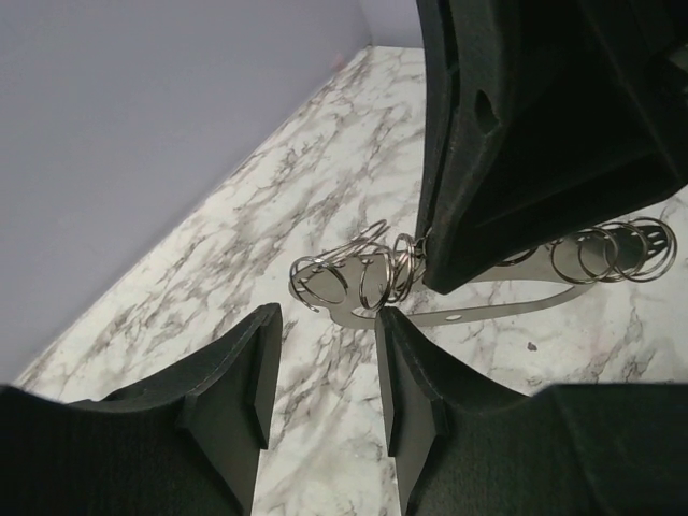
(1) Give me the depth of the surface at (301, 141). Report lengths in metres.
Solution: Estimated at 0.73 metres.
(2) Give me the depth of the surface at (624, 163). Report lengths in metres.
Solution: Estimated at 0.10 metres.
(3) Give me the depth of the surface at (417, 74). Report lengths in metres.
Solution: Estimated at 0.74 metres.
(4) Give me the depth of the surface at (435, 63). Report lengths in metres.
Solution: Estimated at 0.10 metres.
